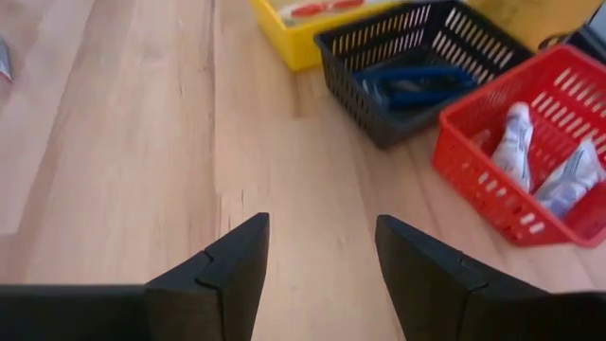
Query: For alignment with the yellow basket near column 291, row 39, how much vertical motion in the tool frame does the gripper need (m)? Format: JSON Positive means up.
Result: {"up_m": 0.071}
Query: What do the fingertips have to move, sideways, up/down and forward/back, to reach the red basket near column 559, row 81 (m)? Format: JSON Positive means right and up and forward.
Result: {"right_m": 0.213, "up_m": 0.037, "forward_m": 0.179}
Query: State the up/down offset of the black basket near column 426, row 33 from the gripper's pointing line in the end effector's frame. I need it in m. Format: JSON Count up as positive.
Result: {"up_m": 0.080}
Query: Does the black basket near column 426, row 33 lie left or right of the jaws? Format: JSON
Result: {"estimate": "right"}
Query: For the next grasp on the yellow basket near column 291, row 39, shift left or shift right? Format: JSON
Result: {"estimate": "left"}
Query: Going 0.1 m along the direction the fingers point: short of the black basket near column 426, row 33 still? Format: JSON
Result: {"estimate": true}
